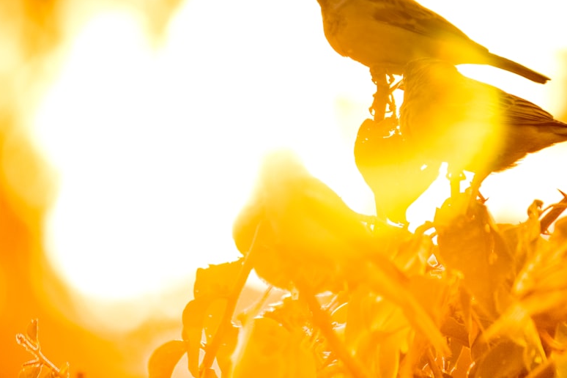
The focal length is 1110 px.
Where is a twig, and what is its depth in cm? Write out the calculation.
Location: (229, 306)
Edge pixels: (201, 375), (260, 223)
Apparent size = √((260 - 201)² + (375 - 223)²) = 163 px
Physical size ≈ 8.9 cm
Distance from the camera = focal length × physical size / apparent size = 1110 × 8.9 / 163 = 60.6 cm
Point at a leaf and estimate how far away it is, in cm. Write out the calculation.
Location: (475, 252)
Edge pixels: (447, 204), (497, 312)
Apparent size = √((497 - 447)² + (312 - 204)²) = 119 px
Physical size ≈ 6.7 cm
Distance from the camera = focal length × physical size / apparent size = 1110 × 6.7 / 119 = 62.5 cm
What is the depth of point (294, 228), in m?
0.582
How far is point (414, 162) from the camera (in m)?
0.712
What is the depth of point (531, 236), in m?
0.622
